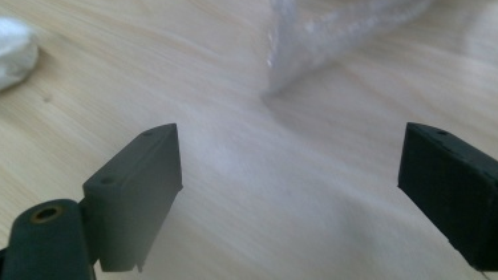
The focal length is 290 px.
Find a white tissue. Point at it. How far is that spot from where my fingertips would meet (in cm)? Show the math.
Where the fingertips would meet: pixel (287, 137), depth ≈ 11.2 cm
White tissue: pixel (9, 43), depth ≈ 16.7 cm
Ahead = object depth − fingertip depth = 16.7 − 11.2 = 5.5 cm
Right of the fingertips ≈ -15.7 cm
Down from the fingertips ≈ -5.2 cm
Distance = √(ahead² + right² + down²) = √(5.5² + (-15.7)² + (-5.2)²) = 17.4 cm
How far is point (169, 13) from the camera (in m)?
0.210
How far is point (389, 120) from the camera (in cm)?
16.0
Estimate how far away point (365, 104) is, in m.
0.165
